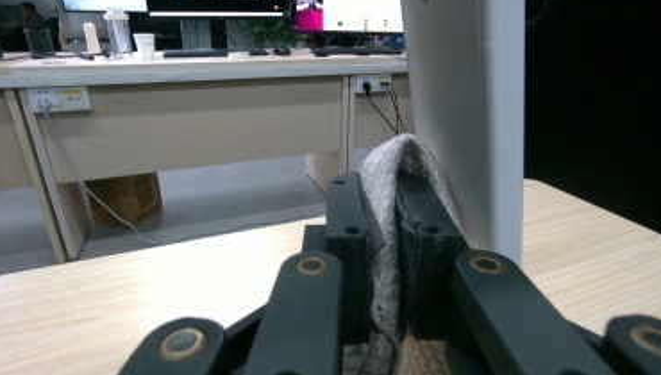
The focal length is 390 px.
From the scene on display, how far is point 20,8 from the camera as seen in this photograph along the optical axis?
13.283 ft

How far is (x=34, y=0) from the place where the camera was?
13.173 ft

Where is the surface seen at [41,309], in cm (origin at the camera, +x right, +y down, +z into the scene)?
(-27.9, 11.8, 38.5)

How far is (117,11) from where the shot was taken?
1.526 metres

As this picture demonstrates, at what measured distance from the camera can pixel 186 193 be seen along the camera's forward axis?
7.142 ft

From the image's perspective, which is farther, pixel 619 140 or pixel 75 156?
pixel 75 156

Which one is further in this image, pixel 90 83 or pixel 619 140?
pixel 90 83

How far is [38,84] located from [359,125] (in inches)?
47.95

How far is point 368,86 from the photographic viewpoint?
1.717 meters

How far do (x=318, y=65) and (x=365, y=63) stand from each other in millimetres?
214

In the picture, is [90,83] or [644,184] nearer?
[644,184]

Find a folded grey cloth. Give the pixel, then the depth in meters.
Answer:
(386, 222), 0.091 meters

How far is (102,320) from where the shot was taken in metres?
0.372

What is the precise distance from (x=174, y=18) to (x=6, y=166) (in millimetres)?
895

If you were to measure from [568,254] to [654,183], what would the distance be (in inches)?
34.86

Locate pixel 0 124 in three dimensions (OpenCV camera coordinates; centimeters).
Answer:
(-110.7, -21.4, 132.9)

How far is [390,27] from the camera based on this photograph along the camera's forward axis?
198.8 centimetres

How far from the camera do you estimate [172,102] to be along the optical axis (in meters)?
1.484
